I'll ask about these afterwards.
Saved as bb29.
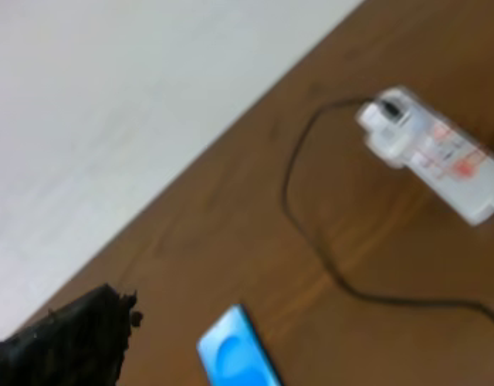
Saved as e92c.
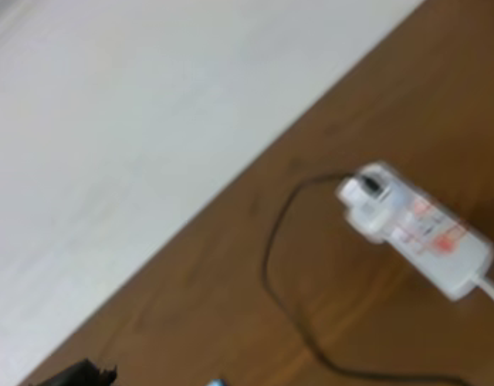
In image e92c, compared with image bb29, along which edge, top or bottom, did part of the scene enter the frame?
top
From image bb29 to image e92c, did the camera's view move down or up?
up
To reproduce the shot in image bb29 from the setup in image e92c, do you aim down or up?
down
